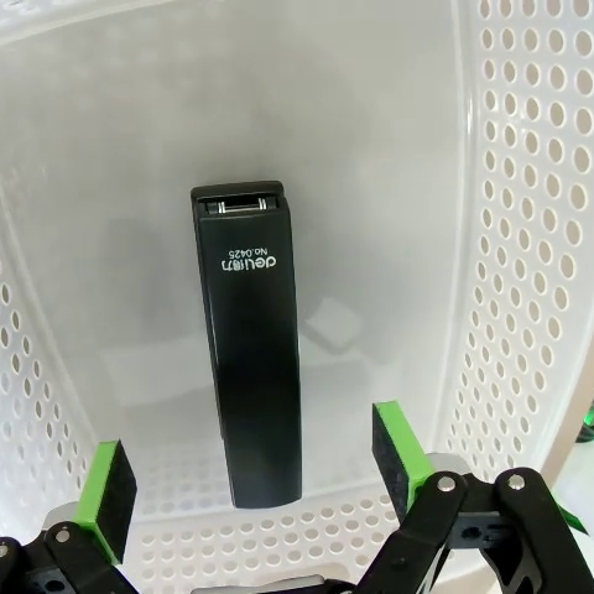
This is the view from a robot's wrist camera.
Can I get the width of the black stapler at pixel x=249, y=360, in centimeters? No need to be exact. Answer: 3cm
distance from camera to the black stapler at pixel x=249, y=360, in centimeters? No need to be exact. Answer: 14cm
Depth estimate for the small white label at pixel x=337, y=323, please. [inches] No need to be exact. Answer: 7in
